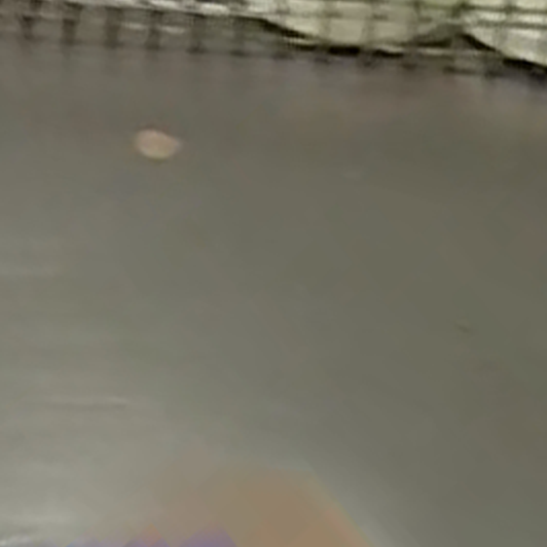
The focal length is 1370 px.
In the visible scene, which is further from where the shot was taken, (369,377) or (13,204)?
(13,204)

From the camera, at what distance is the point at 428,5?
782 mm

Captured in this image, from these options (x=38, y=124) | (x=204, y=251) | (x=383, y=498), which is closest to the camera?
(x=383, y=498)

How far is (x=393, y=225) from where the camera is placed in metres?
0.709

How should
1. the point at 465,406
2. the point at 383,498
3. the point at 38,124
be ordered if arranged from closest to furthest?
the point at 383,498
the point at 465,406
the point at 38,124

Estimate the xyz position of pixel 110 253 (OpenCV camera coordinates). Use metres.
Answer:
(-0.079, -0.009, 0.660)

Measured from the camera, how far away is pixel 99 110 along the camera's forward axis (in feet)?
2.526

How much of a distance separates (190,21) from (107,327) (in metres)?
0.279

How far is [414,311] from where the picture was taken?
0.658 metres

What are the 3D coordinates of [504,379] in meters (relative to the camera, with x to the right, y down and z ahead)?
(0.106, 0.049, 0.628)

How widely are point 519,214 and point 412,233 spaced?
6.4cm

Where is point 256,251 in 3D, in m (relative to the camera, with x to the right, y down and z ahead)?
(-0.009, -0.011, 0.676)

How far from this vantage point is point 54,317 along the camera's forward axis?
2.046 feet

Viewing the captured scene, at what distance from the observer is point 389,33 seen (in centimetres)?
79.5

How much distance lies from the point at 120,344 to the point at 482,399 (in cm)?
16.5

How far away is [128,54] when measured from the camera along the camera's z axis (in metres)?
0.823

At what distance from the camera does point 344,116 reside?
783 mm

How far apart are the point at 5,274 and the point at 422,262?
207mm

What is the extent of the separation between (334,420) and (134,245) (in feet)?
0.473

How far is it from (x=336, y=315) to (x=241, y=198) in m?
0.099

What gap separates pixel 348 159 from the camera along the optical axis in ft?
2.452

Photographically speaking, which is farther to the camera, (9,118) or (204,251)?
(9,118)

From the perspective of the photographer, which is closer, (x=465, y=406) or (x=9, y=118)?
(x=465, y=406)
